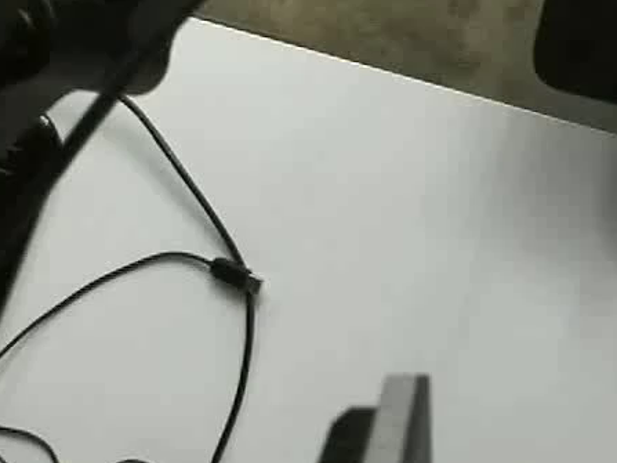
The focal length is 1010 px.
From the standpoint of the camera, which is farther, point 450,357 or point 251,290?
point 251,290

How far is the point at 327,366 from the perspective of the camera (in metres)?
0.773

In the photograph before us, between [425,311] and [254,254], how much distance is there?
0.144 m

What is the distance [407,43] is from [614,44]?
3.816ft

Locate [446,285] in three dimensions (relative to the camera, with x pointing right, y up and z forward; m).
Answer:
(0.099, -0.039, 0.728)

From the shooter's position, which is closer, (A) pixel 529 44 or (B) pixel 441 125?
(B) pixel 441 125

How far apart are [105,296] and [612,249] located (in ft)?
1.346

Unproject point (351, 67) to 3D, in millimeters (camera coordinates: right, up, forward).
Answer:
(33, 120, 756)

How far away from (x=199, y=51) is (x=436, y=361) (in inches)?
11.71

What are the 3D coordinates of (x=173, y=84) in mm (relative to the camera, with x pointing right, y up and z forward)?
(-99, 111, 822)

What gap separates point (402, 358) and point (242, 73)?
0.806ft

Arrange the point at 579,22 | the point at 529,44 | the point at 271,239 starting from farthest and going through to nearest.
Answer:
the point at 529,44 → the point at 271,239 → the point at 579,22

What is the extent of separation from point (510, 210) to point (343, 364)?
0.572ft

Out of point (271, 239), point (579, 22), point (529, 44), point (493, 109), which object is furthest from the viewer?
point (529, 44)

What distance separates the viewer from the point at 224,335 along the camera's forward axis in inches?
31.90

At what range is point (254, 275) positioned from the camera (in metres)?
0.796

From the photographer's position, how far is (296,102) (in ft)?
2.546

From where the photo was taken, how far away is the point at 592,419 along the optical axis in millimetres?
683

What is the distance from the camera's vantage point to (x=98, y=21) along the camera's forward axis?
304 mm

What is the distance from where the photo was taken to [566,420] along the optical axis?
0.692 m

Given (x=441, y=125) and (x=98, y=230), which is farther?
(x=98, y=230)

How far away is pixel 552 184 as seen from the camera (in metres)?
0.690

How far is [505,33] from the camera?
1.651 m
